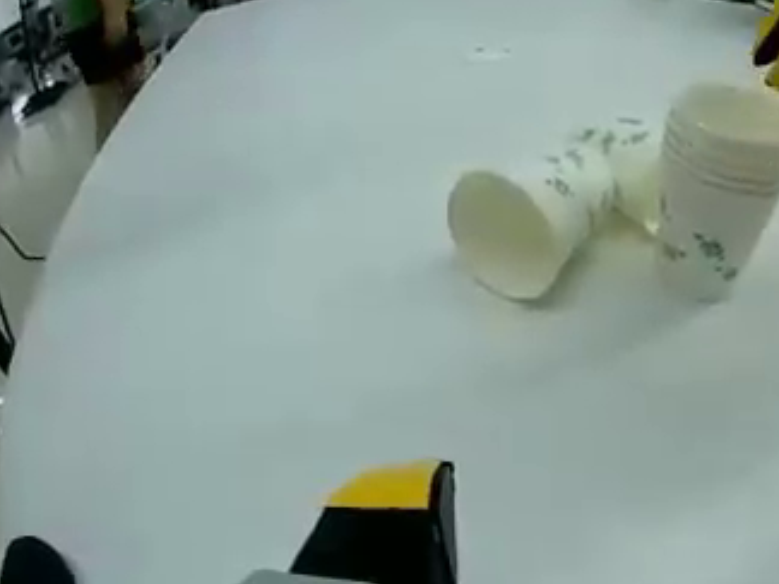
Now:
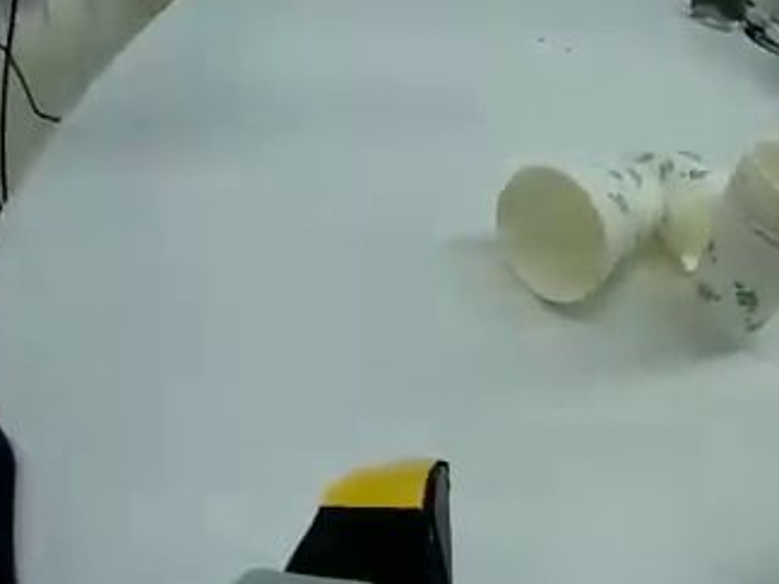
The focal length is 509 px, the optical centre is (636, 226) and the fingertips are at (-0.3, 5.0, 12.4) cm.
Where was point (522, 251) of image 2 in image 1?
[481, 257]
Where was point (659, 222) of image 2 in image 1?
[612, 194]
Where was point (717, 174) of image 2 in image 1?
[655, 132]
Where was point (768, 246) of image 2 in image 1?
[717, 190]
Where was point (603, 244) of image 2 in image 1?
[550, 232]
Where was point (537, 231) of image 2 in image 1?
[489, 236]
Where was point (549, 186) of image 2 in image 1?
[487, 189]
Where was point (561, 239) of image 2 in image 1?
[512, 236]
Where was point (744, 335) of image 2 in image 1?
[720, 285]
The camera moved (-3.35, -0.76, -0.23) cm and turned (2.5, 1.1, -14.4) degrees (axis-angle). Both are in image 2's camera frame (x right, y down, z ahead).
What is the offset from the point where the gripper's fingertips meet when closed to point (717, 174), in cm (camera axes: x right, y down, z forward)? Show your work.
Match in image 1: (655, 132)
Lens distortion: small
Without the rotation = (655, 132) rotated by (-2.5, -1.1, 14.4) degrees = (665, 161)
Disparity in x = 665 − 717 = -52 px
Pixels from centre = 665 − 636 = 29 px
Depth = (focal length × move right − pixels from centre × move ahead) / disparity = (509 × (-3.35) − 29 × (-0.23)) / (-52) = (-1705.15 − (-6.67)) / (-52) = -1698.48 / (-52) = 32.7 cm
Right of the camera = (x − centre x) × depth / focal length = (717 − 636) × 32.7 / 509 = 5.2 cm
Down from the camera = (y − centre y) × depth / focal length = (174 − 226) × 32.7 / 509 = -3.3 cm
From the fingertips = (right, down, depth) − fingertips = (5.2, -3.3, 32.7) − (-0.3, 5.0, 12.4) = (5.5, -8.3, 20.3) cm
If I closed now, would that point be between the fingertips? no
